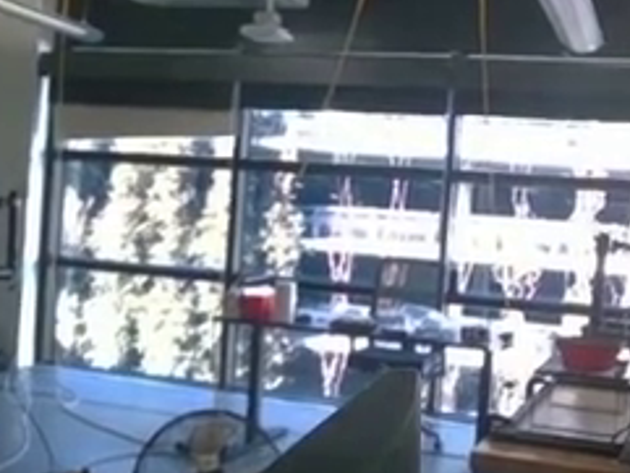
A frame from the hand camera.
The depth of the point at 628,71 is 430 cm.
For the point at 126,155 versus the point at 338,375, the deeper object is the point at 126,155.
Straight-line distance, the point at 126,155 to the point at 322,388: 189 cm.
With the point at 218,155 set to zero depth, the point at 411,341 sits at -70 cm.
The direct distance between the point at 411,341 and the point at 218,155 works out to 164 cm.
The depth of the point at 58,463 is 405 cm.
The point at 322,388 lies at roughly 472 cm from the camera.
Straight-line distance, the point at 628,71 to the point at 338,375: 227 cm.
